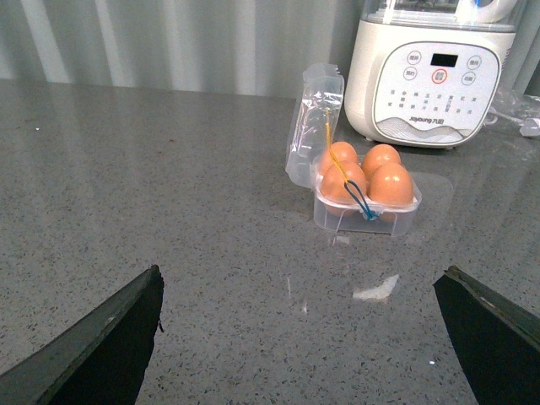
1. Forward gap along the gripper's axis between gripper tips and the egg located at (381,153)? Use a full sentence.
Along the tool axis, the egg located at (381,153) sits beyond the tool tip by 24.9 centimetres.
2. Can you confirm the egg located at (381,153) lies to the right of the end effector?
yes
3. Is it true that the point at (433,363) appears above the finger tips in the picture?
No.
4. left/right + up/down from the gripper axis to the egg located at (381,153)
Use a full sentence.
In the gripper frame, pointing the fingers straight at the egg located at (381,153) calls for a shift of 10.7 centimetres to the right and 5.5 centimetres down.
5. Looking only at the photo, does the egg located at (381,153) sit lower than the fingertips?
No.
